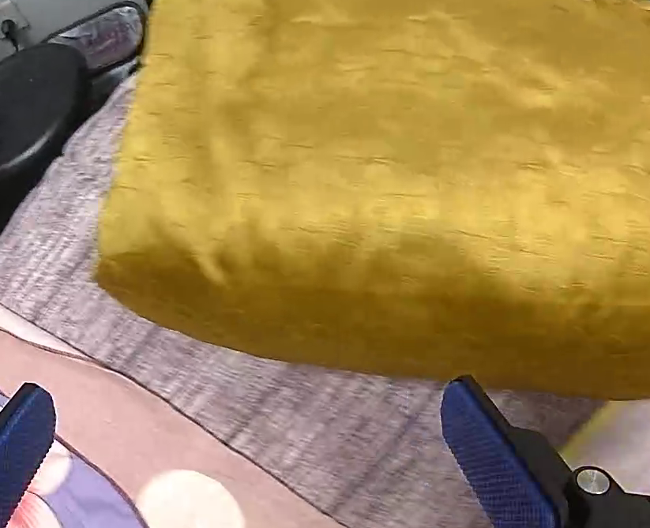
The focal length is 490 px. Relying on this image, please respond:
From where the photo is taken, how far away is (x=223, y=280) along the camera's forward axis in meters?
0.21

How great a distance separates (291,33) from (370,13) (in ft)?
0.14

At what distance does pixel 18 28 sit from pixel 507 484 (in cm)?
121.8

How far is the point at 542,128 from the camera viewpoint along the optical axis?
192mm

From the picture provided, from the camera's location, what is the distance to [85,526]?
0.27 metres

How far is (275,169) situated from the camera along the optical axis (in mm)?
209

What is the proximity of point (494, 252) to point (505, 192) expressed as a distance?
0.03 m

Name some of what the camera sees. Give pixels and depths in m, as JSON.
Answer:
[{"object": "grey knit blanket", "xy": [282, 407], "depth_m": 0.282}, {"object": "mustard-yellow garment", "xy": [471, 170], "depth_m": 0.192}]

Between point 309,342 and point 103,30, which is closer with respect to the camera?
point 309,342

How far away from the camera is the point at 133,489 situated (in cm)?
27.1

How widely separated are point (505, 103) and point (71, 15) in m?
1.08

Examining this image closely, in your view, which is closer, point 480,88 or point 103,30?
point 480,88

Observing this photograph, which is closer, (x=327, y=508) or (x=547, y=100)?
(x=547, y=100)

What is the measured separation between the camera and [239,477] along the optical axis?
27.1 centimetres

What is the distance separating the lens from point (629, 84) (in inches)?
7.59

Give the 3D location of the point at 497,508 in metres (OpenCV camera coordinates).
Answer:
(0.036, 0.049, 0.085)

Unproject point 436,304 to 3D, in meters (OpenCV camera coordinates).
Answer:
(0.046, 0.017, 0.197)

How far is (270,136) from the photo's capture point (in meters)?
0.21
